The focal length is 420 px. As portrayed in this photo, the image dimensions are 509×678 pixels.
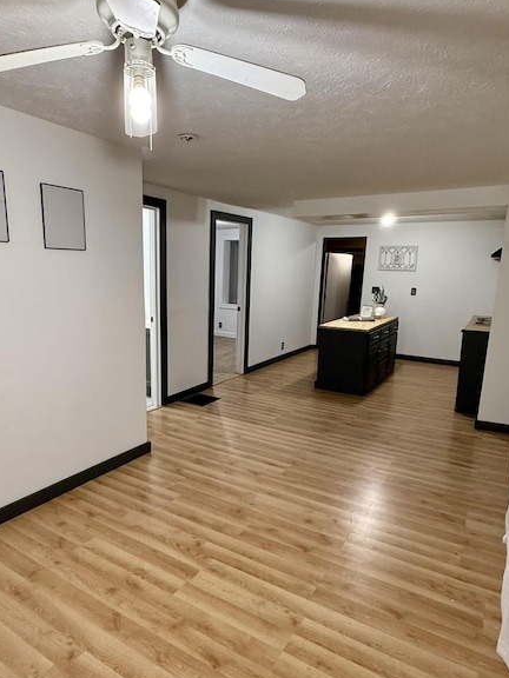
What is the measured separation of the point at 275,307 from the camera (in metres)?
6.61

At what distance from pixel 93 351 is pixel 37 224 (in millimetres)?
889

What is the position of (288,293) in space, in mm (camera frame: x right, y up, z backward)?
(540, 721, -6938)

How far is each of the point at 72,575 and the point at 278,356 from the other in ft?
16.8

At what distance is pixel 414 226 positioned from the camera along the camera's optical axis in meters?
7.04

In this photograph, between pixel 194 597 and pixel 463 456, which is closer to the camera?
pixel 194 597

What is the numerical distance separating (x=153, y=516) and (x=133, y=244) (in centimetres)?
189

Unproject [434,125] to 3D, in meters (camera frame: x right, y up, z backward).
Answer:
(0.96, 1.14, -2.36)

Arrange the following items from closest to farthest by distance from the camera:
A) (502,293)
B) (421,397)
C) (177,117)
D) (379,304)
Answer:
(177,117) < (502,293) < (421,397) < (379,304)

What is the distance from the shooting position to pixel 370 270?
752 cm

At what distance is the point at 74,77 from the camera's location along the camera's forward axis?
1838 mm

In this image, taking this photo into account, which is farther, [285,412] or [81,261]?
[285,412]

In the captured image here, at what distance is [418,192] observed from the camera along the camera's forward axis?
14.2 feet

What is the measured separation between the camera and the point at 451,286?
690 cm

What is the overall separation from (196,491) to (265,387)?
105 inches

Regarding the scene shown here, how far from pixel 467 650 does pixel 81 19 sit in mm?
2792

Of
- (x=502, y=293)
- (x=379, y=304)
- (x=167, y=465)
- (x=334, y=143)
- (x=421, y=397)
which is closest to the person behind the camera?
(x=334, y=143)

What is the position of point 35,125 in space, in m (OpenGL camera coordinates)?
(-1.24, 1.20, -2.39)

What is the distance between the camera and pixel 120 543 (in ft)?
7.58

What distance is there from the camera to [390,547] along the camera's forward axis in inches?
94.0

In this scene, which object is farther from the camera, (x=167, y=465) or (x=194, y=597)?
(x=167, y=465)

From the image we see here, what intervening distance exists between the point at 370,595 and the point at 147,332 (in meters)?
3.32

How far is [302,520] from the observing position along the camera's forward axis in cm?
260
